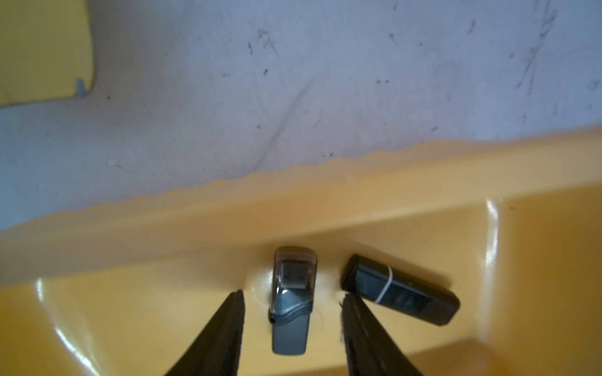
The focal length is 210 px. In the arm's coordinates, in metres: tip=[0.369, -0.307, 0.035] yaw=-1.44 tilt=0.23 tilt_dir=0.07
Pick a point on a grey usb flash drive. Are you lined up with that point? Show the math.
Grey usb flash drive: pixel (290, 312)
Where the gripper would land: (296, 303)
Offset right in the image: about -0.003 m
Offset up in the image: about -0.005 m
Image right, in the arm's axes = (cos(yaw), sin(yaw)) = (cos(-1.44), sin(-1.44)) = (0.130, -0.991)
Image up, in the arm's axes = (-sin(yaw), cos(yaw)) = (0.991, 0.130)
Move = offset right * image right + offset up * image up = -0.003 * (0.130, -0.991) + (-0.005) * (0.991, 0.130) = (-0.005, 0.002) m
New position = tip + move = (0.369, -0.307) + (-0.005, 0.002) = (0.364, -0.305) m
Length of the move = sqrt((-0.005)^2 + 0.002^2) = 0.005 m
Lined up (within 0.02 m)? 0.005 < 0.02, so yes
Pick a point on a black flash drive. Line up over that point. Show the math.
Black flash drive: pixel (401, 293)
Where the gripper would land: (296, 303)
Offset right in the image: about 0.047 m
Offset up in the image: about 0.005 m
Image right, in the arm's axes = (cos(yaw), sin(yaw)) = (cos(-1.44), sin(-1.44)) = (0.130, -0.991)
Image up, in the arm's axes = (-sin(yaw), cos(yaw)) = (0.991, 0.130)
Move = offset right * image right + offset up * image up = 0.047 * (0.130, -0.991) + 0.005 * (0.991, 0.130) = (0.011, -0.046) m
New position = tip + move = (0.369, -0.307) + (0.011, -0.046) = (0.380, -0.353) m
Length of the move = sqrt(0.011^2 + (-0.046)^2) = 0.047 m
Lined up before moving (within 0.02 m)? 0.047 >= 0.02, so no
